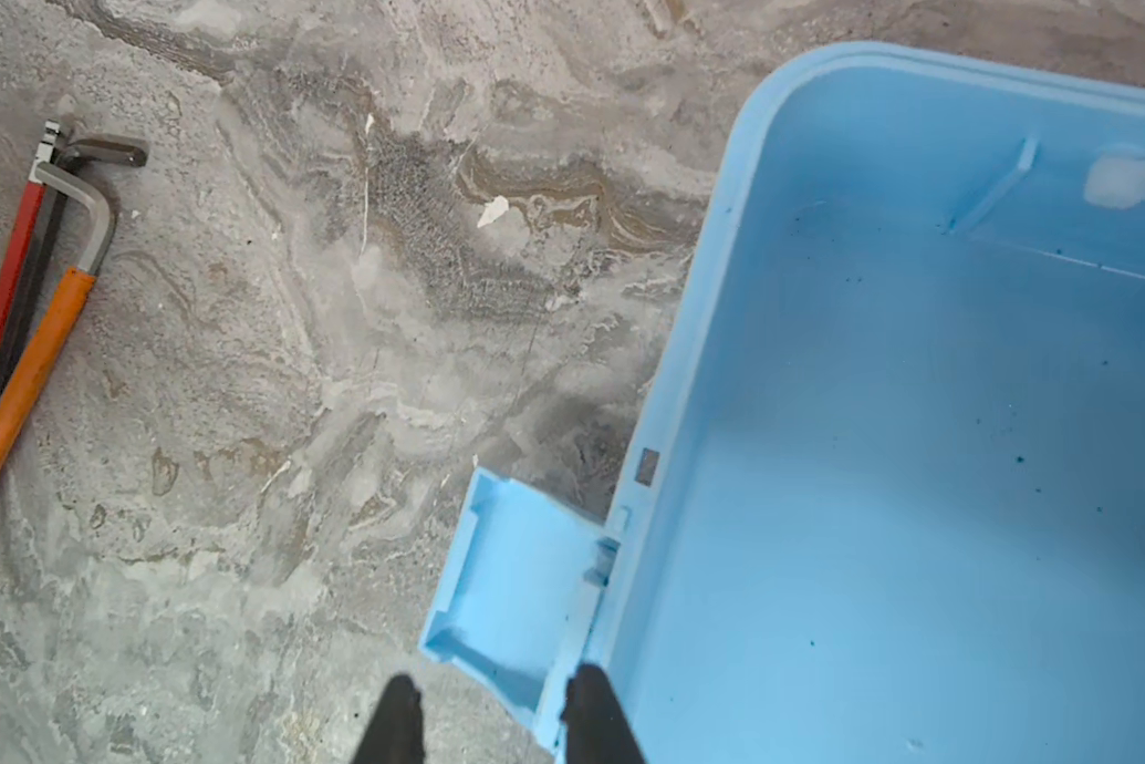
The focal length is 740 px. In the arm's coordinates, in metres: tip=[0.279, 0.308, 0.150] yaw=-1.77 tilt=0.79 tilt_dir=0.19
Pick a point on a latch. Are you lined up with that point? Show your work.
Latch: pixel (506, 595)
Going straight down, the gripper lands at: (581, 629)
Offset right in the picture ≈ -0.028 m
Offset up in the picture ≈ 0.001 m
Picture right, in the arm's axes = (cos(yaw), sin(yaw)) = (cos(-1.77), sin(-1.77)) = (-0.198, -0.980)
Picture up, in the arm's axes = (-sin(yaw), cos(yaw)) = (0.980, -0.198)
Move = offset right × picture right + offset up × picture up = -0.028 × (-0.198, -0.980) + 0.001 × (0.980, -0.198) = (0.007, 0.027) m
Target = tip + move = (0.279, 0.308) + (0.007, 0.027) = (0.286, 0.335) m
Length of the move = √(0.007² + 0.027²) = 0.028 m
Lined up (within 0.02 m)? 0.028 ≥ 0.02, so no
